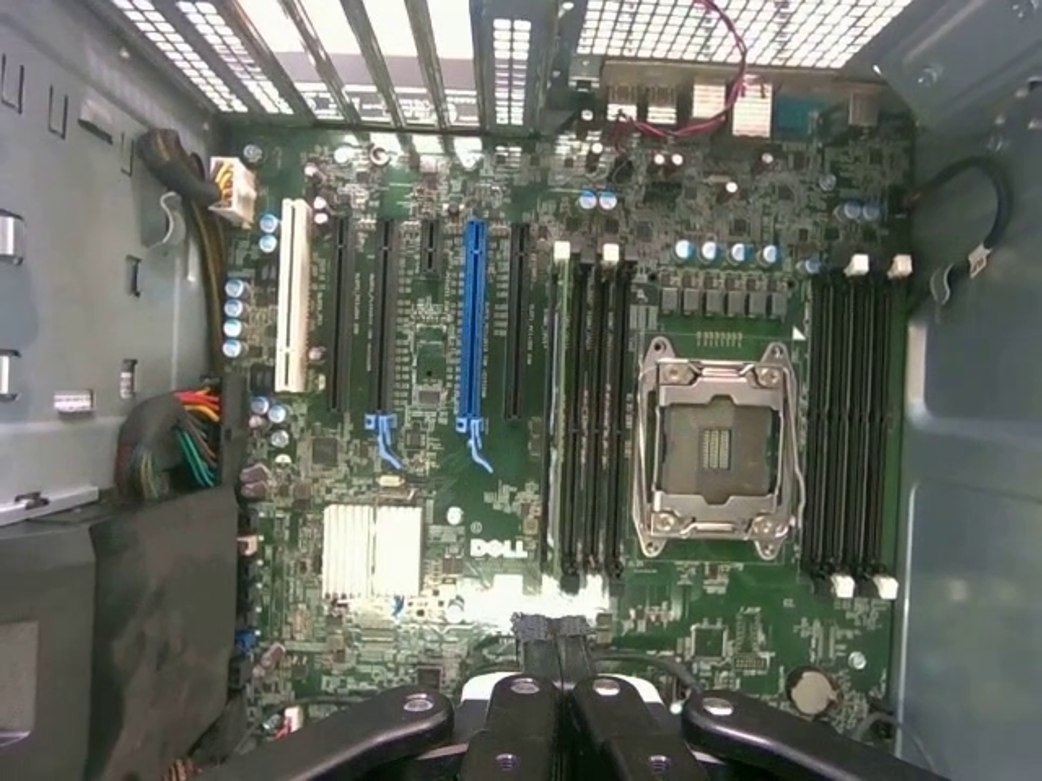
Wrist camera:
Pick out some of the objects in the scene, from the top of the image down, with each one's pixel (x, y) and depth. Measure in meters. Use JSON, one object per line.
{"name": "red wire", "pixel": [738, 87], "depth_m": 0.273}
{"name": "white power connector", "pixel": [236, 183], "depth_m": 0.275}
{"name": "black RAM slot", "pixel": [430, 230], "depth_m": 0.293}
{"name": "white PCI slot", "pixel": [295, 239], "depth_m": 0.285}
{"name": "black RAM slot", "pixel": [344, 257], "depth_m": 0.291}
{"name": "black RAM slot", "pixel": [386, 270], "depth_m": 0.292}
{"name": "black RAM slot", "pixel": [823, 292], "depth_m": 0.303}
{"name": "black RAM slot", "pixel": [865, 318], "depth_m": 0.302}
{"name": "black RAM slot", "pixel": [847, 327], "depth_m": 0.303}
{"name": "black RAM slot", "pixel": [516, 332], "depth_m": 0.297}
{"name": "black RAM slot", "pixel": [599, 337], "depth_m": 0.301}
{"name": "green computer motherboard", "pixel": [477, 360], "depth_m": 0.295}
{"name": "black RAM slot", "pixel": [551, 379], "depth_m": 0.301}
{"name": "black RAM slot", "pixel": [881, 418], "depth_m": 0.303}
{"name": "blue PCIe slot", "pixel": [469, 422], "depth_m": 0.292}
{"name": "silver CPU socket", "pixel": [715, 456], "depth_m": 0.302}
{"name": "black RAM slot", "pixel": [572, 506], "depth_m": 0.301}
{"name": "black RAM slot", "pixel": [614, 518], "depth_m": 0.302}

